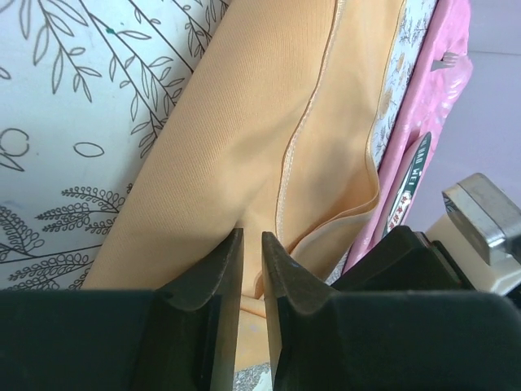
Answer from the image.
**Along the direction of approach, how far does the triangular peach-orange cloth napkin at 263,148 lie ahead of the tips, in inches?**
1.0 inches

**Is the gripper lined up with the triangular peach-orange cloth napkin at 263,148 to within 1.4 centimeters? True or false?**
False

